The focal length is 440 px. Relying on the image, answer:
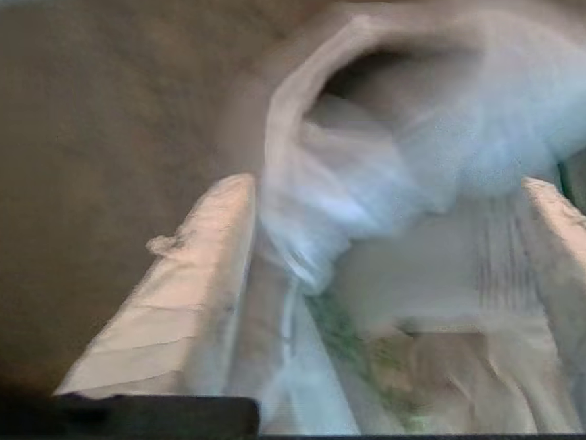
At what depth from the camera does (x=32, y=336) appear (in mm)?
553

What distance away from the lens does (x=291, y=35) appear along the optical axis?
16.85 inches

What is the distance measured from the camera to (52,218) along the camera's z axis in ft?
1.639

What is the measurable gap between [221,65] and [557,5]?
345mm

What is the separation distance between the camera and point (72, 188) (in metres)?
0.488

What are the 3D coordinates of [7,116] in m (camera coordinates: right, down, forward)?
(-0.280, -0.103, 0.467)

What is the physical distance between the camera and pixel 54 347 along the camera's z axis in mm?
556

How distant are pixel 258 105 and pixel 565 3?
0.330 meters

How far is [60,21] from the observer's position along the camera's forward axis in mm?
435

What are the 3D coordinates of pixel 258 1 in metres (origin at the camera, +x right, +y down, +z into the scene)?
(-0.032, -0.209, 0.421)

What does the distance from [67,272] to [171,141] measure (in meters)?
0.196

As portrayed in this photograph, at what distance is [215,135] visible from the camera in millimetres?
465

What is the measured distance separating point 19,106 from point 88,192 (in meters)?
0.102

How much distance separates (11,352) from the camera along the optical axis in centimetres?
56.2

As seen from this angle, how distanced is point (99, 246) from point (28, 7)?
0.792ft

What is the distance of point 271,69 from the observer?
17.36 inches

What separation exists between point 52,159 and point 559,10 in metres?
0.540

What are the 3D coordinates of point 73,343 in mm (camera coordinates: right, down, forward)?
(-257, 146, 553)
